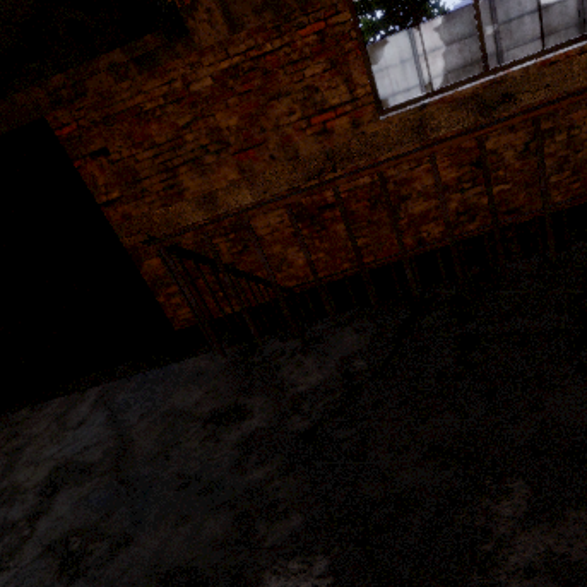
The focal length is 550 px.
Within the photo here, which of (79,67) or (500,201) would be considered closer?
(79,67)

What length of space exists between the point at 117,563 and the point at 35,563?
49 centimetres

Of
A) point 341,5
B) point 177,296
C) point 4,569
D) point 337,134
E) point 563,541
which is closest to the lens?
point 563,541

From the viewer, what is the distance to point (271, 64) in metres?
6.58

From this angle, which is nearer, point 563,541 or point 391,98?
point 563,541

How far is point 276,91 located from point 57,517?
533 cm

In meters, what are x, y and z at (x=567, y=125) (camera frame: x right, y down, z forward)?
(3.25, -1.93, 6.60)

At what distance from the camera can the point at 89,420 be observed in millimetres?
3444

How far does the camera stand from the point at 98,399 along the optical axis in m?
3.64

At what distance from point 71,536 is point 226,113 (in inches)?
212

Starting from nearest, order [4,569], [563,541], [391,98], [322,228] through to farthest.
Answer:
[563,541]
[4,569]
[322,228]
[391,98]

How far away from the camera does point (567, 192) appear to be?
6949 mm

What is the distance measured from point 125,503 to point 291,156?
5222mm

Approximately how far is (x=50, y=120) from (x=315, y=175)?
3.18 metres

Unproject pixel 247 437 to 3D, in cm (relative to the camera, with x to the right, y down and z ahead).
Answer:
(-23, 73, 269)

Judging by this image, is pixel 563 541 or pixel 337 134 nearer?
pixel 563 541

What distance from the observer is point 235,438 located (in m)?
2.71

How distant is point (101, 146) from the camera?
717 cm

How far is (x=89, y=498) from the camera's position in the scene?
9.01 ft

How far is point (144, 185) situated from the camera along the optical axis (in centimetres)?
735

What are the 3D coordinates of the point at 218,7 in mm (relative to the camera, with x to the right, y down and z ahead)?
(-583, -2266, 4914)

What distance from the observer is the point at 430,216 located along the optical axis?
7.24 metres

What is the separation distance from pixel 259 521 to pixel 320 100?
5.52m
